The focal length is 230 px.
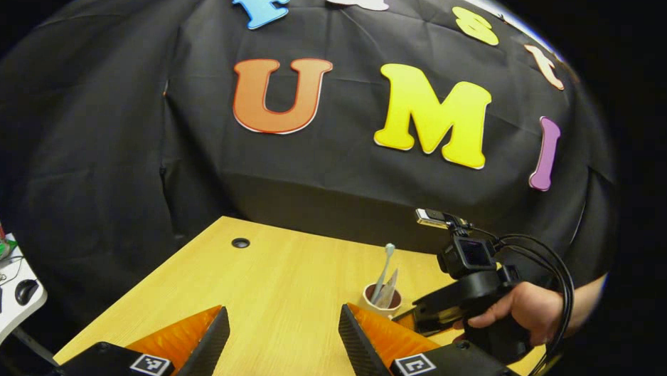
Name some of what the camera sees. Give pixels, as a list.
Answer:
- white side desk [8,305]
- cup [382,301]

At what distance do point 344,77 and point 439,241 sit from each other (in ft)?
2.06

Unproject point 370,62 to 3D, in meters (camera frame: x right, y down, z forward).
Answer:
(0.124, -0.407, 0.553)

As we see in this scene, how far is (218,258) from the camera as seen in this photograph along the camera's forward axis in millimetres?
489

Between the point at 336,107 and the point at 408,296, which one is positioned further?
the point at 336,107

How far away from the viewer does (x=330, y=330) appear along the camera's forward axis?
0.35 m

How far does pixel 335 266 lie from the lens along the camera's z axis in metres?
0.56

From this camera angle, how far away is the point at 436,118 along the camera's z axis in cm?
58.1

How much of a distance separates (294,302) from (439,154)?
58.0 cm

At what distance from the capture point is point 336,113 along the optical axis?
597 mm

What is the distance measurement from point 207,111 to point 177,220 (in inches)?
17.51

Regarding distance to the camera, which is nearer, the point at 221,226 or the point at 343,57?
the point at 343,57

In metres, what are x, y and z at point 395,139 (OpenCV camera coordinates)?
(0.175, -0.155, 0.605)

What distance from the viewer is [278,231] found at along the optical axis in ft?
2.23

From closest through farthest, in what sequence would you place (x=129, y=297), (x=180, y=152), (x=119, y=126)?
(x=129, y=297) → (x=119, y=126) → (x=180, y=152)

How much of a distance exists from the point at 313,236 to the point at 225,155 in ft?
1.30

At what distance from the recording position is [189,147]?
0.60 m

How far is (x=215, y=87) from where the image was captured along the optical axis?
56.3 cm
